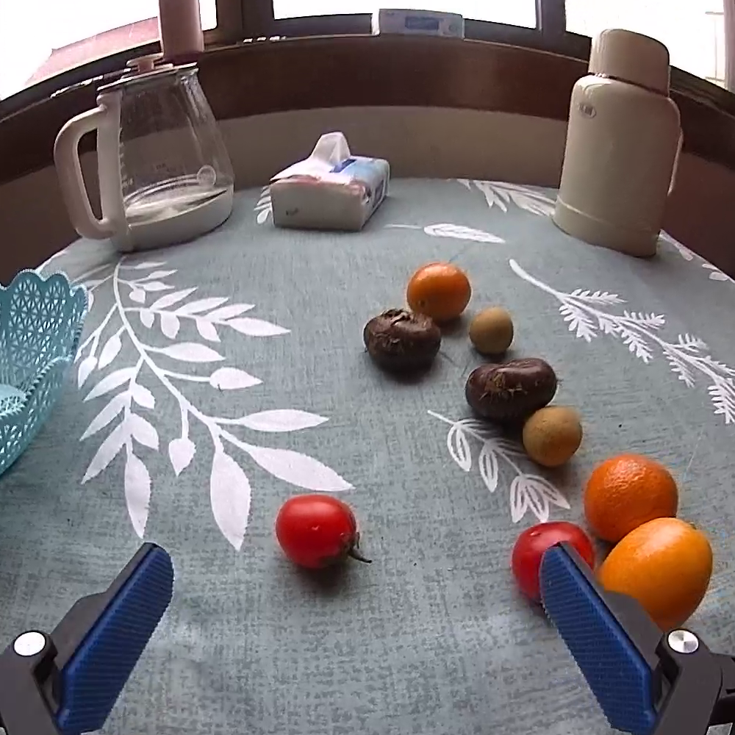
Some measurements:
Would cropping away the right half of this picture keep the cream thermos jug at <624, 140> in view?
no
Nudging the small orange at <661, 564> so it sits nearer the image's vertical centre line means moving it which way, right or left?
left
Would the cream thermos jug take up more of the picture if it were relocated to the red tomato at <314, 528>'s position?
yes
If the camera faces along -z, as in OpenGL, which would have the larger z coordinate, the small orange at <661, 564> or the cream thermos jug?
the small orange
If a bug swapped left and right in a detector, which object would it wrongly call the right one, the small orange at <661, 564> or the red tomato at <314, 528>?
the red tomato
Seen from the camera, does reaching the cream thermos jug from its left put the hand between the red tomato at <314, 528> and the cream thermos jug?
yes
